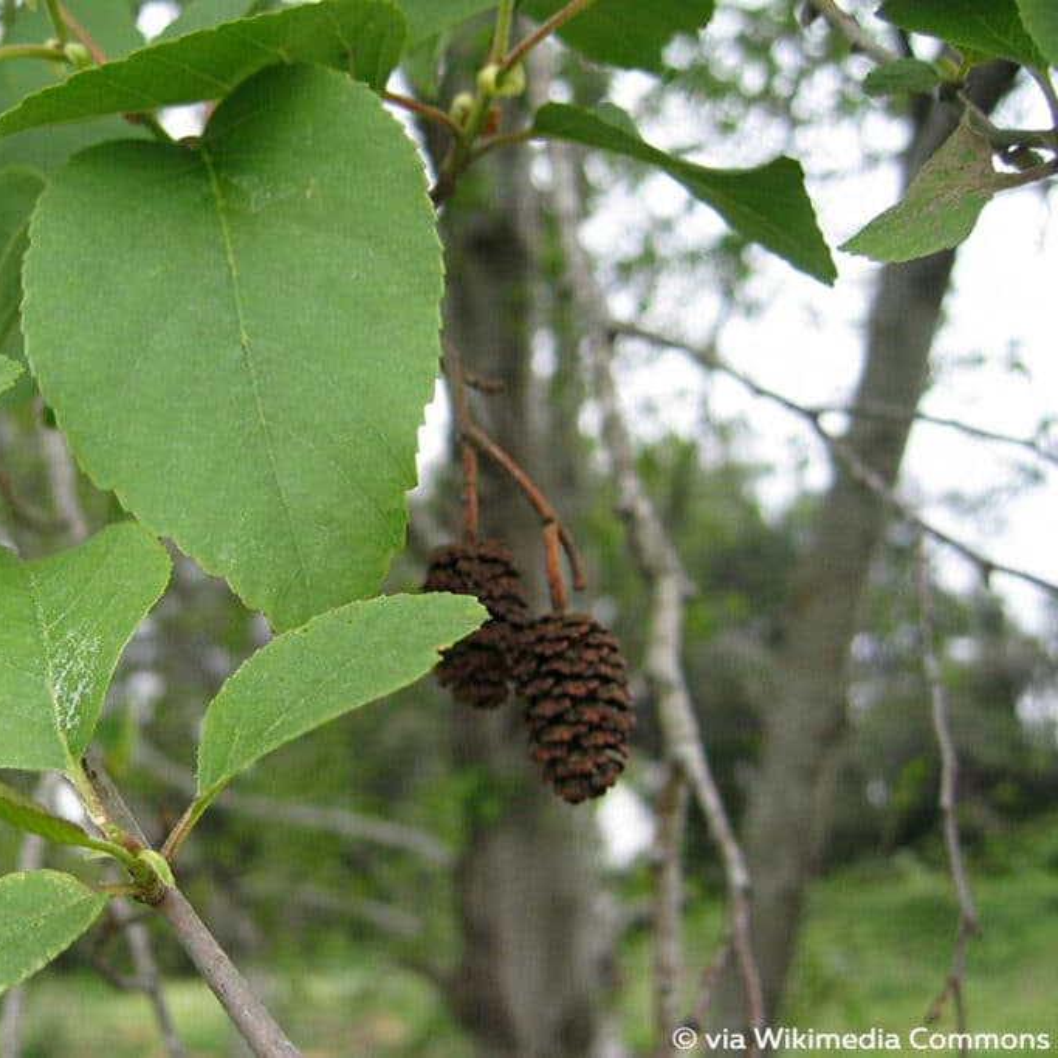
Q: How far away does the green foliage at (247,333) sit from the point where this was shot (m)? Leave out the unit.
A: 0.20
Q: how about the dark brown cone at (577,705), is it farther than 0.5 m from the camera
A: No
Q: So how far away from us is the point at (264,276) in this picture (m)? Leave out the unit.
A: 0.20
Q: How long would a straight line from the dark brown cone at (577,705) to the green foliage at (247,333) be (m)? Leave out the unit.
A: 0.07
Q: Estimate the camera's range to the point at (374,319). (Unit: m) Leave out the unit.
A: 0.20
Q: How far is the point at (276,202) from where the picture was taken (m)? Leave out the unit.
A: 0.21
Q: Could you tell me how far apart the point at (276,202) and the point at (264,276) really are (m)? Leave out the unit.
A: 0.01
